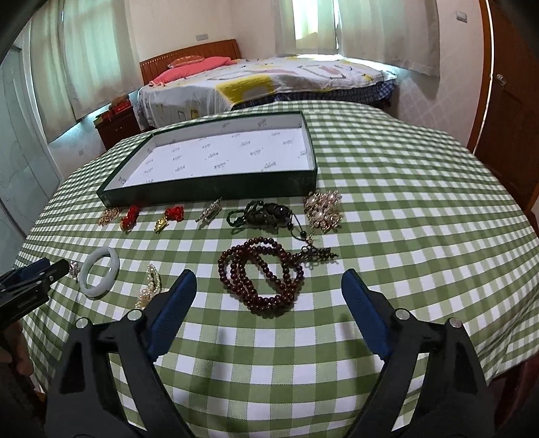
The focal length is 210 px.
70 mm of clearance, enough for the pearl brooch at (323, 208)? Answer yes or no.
yes
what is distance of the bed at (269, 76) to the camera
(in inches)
It's about 25.3 in away.
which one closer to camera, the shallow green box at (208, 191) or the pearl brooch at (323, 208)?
The pearl brooch is the nearer one.
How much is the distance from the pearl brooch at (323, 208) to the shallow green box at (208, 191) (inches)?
The distance is about 5.2 in.
